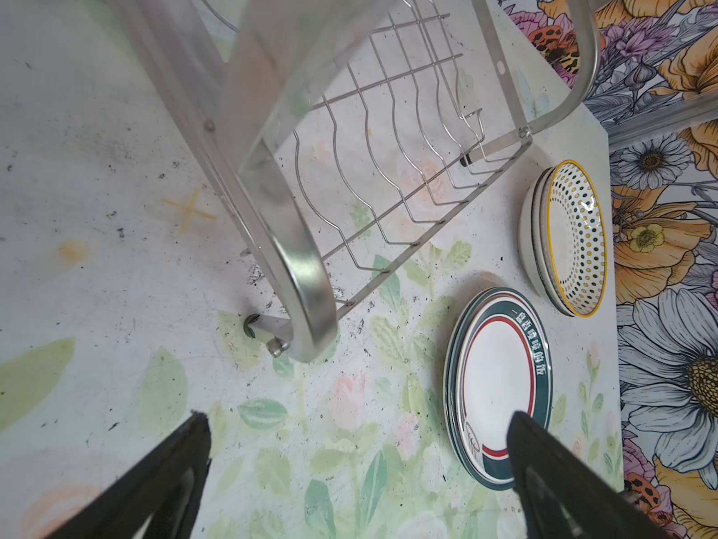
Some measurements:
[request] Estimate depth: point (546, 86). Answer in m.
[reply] 0.534 metres.
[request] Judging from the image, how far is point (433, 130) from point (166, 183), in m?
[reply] 0.273 metres.
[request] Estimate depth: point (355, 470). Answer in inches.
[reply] 10.1 inches.
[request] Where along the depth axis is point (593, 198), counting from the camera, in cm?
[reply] 46.8 centimetres.
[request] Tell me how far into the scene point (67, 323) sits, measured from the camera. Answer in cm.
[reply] 16.4 centimetres.
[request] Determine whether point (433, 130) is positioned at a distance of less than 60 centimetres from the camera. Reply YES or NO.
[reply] YES.
